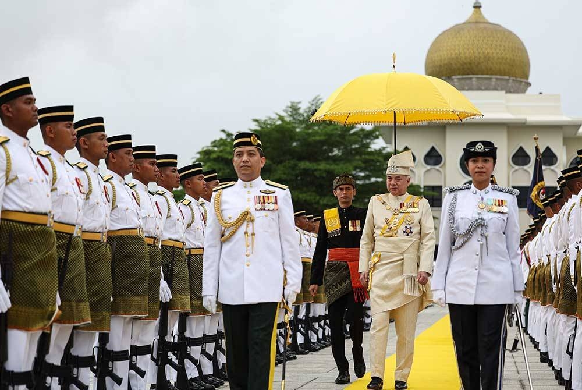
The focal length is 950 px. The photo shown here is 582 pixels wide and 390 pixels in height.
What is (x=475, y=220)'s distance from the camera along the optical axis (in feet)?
24.7

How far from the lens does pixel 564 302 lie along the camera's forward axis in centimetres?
973

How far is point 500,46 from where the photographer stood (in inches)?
2425

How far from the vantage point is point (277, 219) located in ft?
23.8

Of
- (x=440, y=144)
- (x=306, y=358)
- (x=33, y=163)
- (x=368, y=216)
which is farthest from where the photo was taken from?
(x=440, y=144)

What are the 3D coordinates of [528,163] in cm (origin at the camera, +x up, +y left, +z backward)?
(200, -1494, -5997)

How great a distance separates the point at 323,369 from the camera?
11719 millimetres

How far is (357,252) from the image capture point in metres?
10.7

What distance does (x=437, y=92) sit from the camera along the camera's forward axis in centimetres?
1027

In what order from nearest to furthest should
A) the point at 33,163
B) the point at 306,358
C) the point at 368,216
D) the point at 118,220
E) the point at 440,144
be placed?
1. the point at 33,163
2. the point at 118,220
3. the point at 368,216
4. the point at 306,358
5. the point at 440,144

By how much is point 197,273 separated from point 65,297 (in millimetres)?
3142

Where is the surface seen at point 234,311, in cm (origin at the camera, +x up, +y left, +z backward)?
(-87, 42, -707)

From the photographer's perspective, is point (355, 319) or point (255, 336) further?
point (355, 319)

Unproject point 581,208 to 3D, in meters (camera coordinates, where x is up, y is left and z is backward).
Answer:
(-0.12, -2.56, -8.41)

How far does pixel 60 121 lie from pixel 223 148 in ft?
116

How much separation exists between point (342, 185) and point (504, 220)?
3330 millimetres

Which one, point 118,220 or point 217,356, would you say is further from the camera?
point 217,356

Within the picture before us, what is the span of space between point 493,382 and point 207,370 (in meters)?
3.74

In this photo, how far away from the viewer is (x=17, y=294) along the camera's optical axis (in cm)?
622

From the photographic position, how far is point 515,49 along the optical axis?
203 ft

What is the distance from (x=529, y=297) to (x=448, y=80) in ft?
151

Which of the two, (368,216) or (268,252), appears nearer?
(268,252)

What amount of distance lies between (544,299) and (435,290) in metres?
5.48
